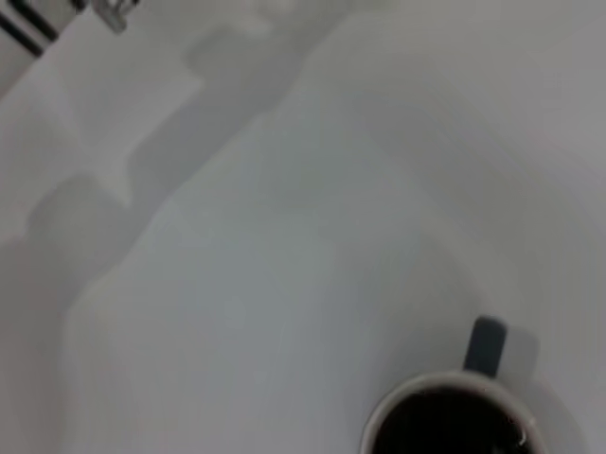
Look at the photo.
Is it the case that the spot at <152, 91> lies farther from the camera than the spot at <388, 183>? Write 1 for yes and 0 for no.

1

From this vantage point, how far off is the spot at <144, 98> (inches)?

18.8

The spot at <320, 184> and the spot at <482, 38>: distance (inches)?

6.5

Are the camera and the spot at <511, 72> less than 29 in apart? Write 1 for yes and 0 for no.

1

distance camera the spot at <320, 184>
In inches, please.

16.1

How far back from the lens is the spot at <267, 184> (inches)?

16.4

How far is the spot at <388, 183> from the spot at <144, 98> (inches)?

8.7

